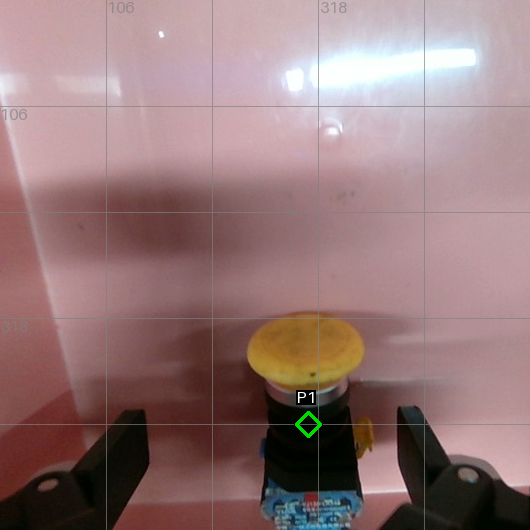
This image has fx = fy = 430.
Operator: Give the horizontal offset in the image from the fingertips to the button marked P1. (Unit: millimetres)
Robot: 13 mm to the right
